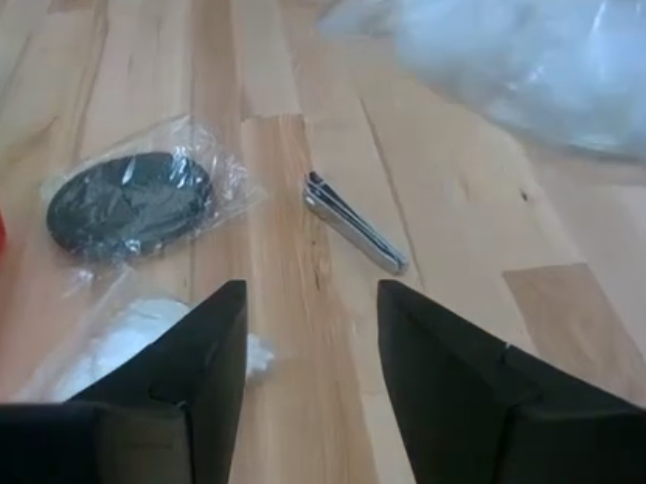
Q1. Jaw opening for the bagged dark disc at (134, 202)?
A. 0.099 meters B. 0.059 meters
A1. A

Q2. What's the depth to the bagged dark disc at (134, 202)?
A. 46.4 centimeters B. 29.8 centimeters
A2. B

